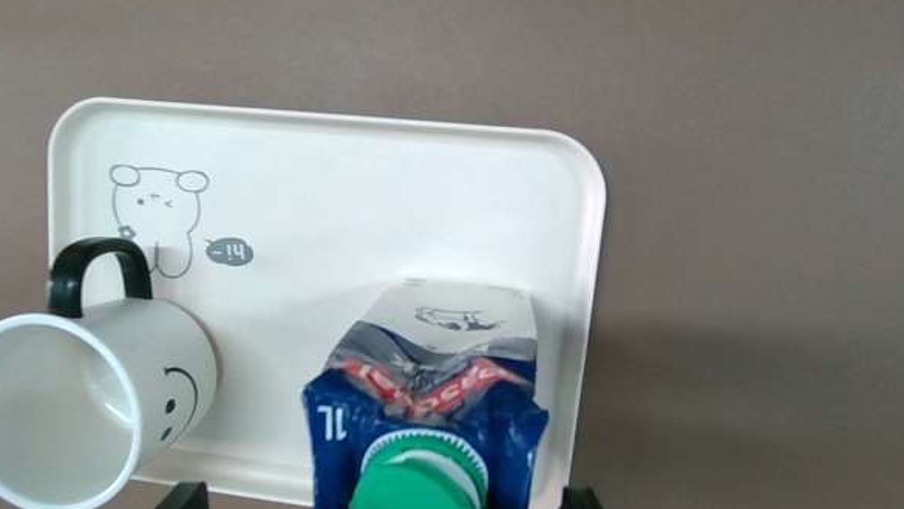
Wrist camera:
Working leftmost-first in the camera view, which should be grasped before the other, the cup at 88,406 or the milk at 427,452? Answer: The cup
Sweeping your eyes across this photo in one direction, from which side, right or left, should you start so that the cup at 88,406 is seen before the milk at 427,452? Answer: Left
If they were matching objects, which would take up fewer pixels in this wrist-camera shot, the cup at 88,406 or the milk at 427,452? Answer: The cup
